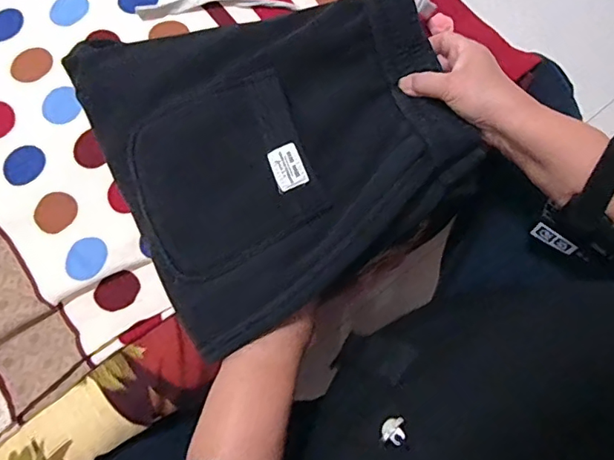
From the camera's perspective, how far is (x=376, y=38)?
420 mm

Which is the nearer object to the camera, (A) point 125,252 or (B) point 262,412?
(B) point 262,412

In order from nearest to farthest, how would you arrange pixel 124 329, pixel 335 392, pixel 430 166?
pixel 430 166 < pixel 335 392 < pixel 124 329

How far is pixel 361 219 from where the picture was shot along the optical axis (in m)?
0.405

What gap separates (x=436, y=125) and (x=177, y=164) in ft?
0.705

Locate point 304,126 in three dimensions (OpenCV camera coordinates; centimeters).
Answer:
(-0.1, -8.8, 41.3)

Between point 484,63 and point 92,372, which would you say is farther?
point 92,372

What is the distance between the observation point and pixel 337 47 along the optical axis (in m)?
0.417

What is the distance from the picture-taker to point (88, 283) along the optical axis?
492 mm

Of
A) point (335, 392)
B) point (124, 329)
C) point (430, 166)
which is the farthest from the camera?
point (124, 329)

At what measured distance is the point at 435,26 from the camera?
50.7 centimetres

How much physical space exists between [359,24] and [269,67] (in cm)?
8.9

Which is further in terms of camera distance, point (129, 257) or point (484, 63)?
point (129, 257)

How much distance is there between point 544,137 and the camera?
0.375m

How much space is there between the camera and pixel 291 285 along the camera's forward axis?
16.77 inches

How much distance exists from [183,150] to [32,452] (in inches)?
11.88

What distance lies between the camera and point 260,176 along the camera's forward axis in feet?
1.324

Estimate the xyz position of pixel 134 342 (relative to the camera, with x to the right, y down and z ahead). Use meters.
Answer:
(-0.154, 0.098, 0.498)

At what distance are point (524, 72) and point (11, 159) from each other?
543mm

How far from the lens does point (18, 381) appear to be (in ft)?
1.628

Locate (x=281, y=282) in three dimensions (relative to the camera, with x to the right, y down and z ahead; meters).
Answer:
(-0.019, 0.040, 0.422)

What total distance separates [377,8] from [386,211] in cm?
17.9
